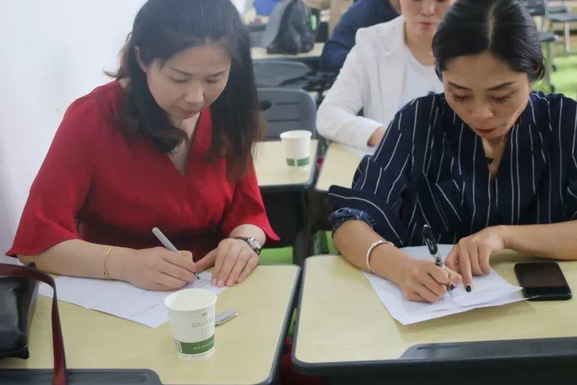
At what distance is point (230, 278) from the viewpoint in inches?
57.1

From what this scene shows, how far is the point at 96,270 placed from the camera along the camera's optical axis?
4.88ft

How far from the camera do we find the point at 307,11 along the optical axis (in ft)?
14.0

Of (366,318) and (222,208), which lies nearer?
(366,318)

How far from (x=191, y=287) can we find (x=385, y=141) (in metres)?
0.54

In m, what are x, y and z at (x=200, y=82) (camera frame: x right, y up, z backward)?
(-0.18, 0.23, -1.55)

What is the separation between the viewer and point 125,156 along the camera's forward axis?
167 centimetres

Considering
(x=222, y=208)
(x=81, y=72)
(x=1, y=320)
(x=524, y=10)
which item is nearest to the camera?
(x=1, y=320)

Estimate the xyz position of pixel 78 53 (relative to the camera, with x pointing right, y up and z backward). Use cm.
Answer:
(-61, 40, -216)

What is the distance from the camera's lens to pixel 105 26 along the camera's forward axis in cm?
241

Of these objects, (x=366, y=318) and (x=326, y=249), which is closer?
(x=366, y=318)

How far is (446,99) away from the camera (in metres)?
1.54

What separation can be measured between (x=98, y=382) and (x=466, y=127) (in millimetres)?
916

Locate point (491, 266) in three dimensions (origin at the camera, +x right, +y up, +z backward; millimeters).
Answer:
(395, -145, -1424)

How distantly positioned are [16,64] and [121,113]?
33cm

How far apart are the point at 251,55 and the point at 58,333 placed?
2.77 ft

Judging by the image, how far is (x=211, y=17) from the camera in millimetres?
1533

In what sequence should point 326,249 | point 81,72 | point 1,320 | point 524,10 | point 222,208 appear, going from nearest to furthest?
1. point 1,320
2. point 524,10
3. point 222,208
4. point 81,72
5. point 326,249

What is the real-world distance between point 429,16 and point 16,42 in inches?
48.0

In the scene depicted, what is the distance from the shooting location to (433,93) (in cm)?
167

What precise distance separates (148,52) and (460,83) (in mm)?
647

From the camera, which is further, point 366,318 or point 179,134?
point 179,134

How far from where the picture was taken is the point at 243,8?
6316 millimetres
